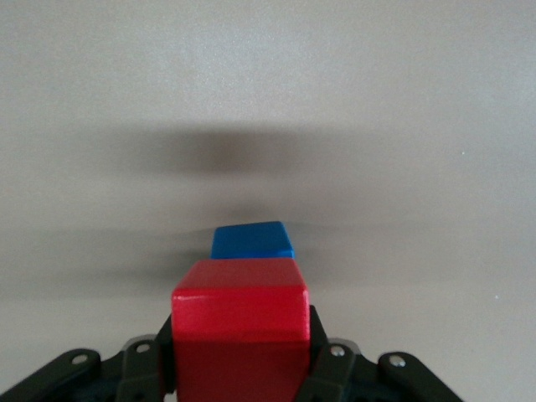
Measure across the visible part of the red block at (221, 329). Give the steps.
True size ≈ 5.2 cm
Opposite edges: (172, 329), (308, 329)
Size in the image = 308 - 172 = 136 px
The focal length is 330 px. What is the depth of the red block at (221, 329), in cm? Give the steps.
Distance from the camera = focal length · true size / size in the image = 330 · 5.2 / 136 = 12.6 cm
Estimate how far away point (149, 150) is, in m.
0.210
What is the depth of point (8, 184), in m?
0.207
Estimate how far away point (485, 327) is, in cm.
27.8
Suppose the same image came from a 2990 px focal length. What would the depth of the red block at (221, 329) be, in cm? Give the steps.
Distance from the camera = focal length · true size / size in the image = 2990 · 5.2 / 136 = 114.3 cm
